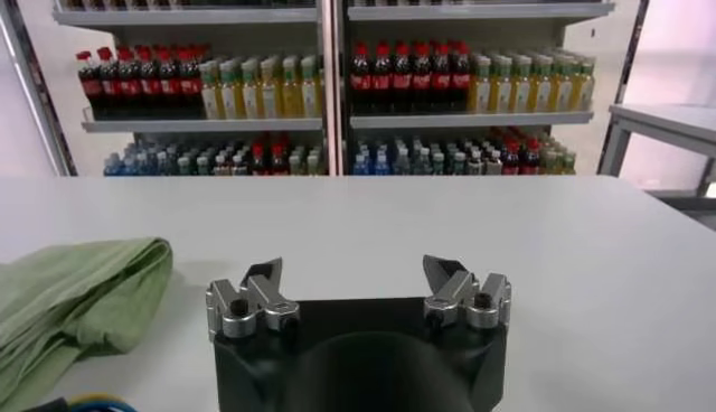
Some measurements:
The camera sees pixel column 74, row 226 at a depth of 0.45 m.
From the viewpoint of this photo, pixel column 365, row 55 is 1.28 m away.
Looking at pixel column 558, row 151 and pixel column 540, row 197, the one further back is pixel column 558, row 151.
